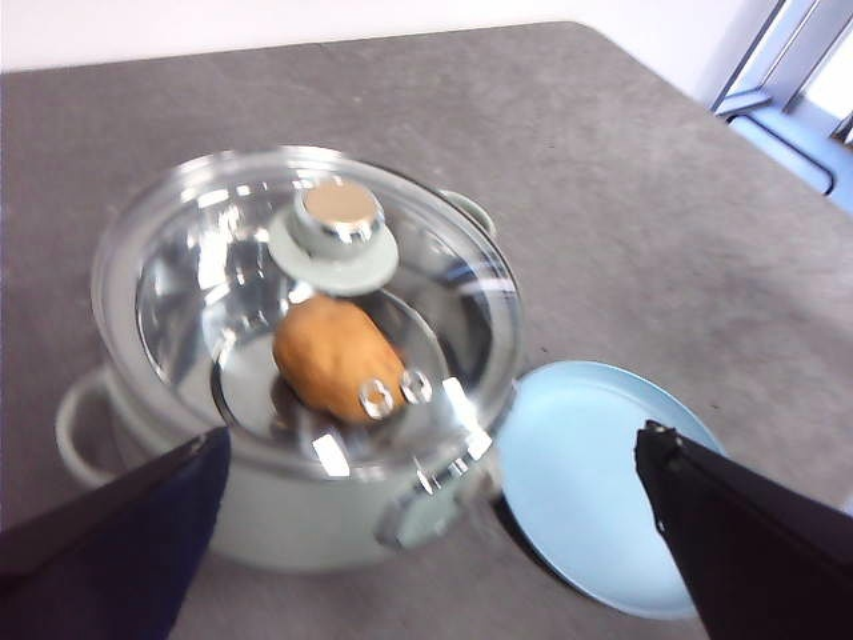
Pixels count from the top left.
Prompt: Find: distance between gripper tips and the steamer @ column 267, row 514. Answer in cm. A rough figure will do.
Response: Distance from the claw tips to the steamer @ column 267, row 514 is estimated at 21 centimeters.

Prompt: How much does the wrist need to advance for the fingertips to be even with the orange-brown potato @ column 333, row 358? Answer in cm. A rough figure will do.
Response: The forward distance from the fingertips along the gripper's axis to the orange-brown potato @ column 333, row 358 is 22 centimeters.

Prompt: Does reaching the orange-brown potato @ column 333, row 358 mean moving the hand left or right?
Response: In this image, the orange-brown potato @ column 333, row 358 sits on the gripper's left.

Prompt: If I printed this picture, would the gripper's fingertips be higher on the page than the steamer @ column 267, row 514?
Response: Yes.

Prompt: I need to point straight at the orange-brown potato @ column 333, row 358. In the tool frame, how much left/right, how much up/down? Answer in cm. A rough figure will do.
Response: To center the orange-brown potato @ column 333, row 358 on the tool axis, the gripper moves 6 centimeters to the left and 8 centimeters down.

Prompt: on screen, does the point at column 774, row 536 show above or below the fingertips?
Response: In the image, the point at column 774, row 536 is below the fingertips.

